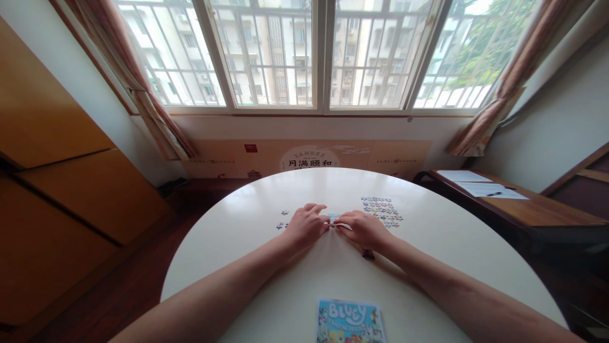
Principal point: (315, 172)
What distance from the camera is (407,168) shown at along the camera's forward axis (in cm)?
161.5

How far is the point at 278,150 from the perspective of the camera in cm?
141.8

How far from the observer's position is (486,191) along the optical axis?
101.3cm

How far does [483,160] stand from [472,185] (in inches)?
21.05

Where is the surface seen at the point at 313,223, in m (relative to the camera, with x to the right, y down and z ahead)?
(-0.004, 0.148, 0.334)

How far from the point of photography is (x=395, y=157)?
152.3 cm

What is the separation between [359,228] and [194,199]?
5.267ft

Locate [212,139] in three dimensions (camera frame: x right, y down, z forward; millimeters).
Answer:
(-905, -383, 1340)

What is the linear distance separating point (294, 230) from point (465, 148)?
5.807 feet

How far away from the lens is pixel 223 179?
1565mm

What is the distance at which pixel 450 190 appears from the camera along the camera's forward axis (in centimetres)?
108.4

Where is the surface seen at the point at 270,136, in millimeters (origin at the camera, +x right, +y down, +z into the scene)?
(-390, -414, 1322)

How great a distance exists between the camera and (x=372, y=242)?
301 millimetres

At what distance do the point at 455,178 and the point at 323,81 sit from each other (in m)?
1.42

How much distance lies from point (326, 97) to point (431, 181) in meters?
1.26

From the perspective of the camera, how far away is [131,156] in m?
1.30

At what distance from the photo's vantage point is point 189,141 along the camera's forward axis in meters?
1.34

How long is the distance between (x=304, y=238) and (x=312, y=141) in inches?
47.26
